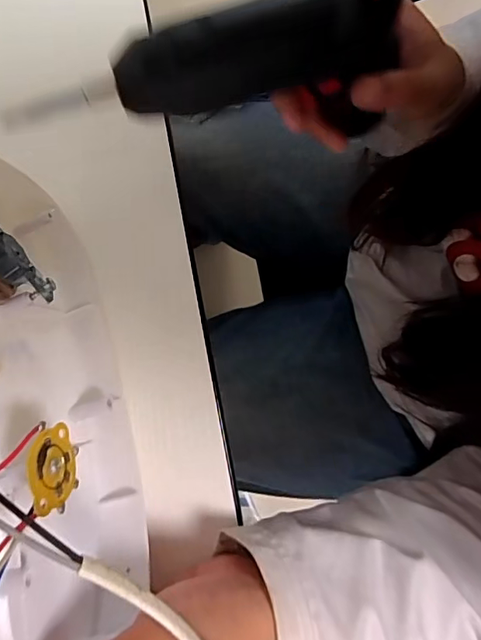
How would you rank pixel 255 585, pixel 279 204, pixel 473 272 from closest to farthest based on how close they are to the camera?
pixel 255 585, pixel 473 272, pixel 279 204

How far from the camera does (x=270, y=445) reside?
0.481 metres

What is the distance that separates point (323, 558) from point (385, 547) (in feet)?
0.116

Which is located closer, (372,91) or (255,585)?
(372,91)

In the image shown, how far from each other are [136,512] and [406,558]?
4.94 inches

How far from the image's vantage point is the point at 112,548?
23.1 centimetres

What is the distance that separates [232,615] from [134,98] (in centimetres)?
19.9

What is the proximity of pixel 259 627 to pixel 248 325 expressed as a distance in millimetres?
334

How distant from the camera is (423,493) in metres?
0.315

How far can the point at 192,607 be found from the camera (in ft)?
0.658

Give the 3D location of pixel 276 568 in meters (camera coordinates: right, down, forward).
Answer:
(0.011, 0.093, 0.223)

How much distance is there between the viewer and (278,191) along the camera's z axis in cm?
44.7

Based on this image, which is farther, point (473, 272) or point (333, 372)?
point (333, 372)

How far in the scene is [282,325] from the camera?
498mm

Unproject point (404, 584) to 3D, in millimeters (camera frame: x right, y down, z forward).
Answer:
(67, 106, 251)

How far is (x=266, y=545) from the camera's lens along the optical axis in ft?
0.769

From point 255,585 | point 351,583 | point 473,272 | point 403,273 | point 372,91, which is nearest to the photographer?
point 372,91

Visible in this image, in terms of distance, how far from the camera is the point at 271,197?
17.71 inches

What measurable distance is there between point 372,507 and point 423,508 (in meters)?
0.027

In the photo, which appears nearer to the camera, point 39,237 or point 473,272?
point 39,237

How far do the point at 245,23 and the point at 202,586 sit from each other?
0.223 metres

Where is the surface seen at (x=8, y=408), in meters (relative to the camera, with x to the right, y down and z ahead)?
(-0.105, 0.035, 0.205)

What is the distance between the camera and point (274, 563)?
0.736ft
